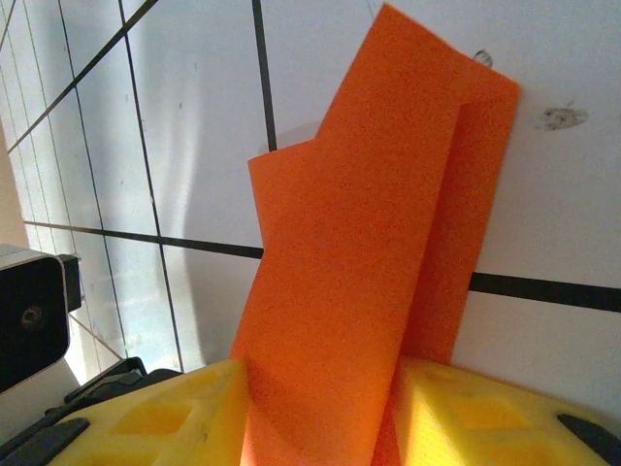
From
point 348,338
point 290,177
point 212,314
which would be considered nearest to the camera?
point 348,338

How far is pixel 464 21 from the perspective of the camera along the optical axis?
69mm

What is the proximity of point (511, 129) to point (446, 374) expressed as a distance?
4.9 centimetres

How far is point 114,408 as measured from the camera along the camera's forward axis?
0.068 metres

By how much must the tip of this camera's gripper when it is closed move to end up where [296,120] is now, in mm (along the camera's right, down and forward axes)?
(-6, -66, 12)

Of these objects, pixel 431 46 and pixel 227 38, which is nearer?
pixel 431 46

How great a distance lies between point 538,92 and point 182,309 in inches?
6.71

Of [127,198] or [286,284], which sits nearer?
[286,284]

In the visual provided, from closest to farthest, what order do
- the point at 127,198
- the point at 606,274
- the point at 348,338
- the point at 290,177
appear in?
the point at 606,274
the point at 348,338
the point at 290,177
the point at 127,198

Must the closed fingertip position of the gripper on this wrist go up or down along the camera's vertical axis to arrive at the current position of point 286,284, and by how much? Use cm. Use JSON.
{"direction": "up", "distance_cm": 2.3}

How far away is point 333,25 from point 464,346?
0.258ft

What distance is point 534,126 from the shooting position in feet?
0.210

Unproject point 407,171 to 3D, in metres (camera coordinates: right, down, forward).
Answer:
(0.019, -0.013, 0.074)

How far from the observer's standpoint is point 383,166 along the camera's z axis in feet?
0.248

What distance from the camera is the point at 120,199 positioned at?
22.6 centimetres

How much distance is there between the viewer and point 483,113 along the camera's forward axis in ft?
0.223

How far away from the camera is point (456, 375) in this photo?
0.255 feet

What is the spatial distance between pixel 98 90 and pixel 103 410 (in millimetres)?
207

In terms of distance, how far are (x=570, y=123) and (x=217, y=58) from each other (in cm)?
10.6

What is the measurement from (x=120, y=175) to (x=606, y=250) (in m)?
0.224

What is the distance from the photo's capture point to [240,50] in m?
0.117

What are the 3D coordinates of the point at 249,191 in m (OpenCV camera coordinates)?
(-0.020, -0.015, 0.128)

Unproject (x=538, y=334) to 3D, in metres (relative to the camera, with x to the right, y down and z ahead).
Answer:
(0.042, 0.018, 0.070)

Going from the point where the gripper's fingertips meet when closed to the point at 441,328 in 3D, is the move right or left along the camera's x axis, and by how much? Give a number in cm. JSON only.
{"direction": "right", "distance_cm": 2.6}

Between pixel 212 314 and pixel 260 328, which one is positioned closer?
pixel 260 328

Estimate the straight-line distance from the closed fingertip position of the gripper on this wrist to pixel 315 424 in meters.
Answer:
0.011

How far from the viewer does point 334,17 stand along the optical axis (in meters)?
0.090
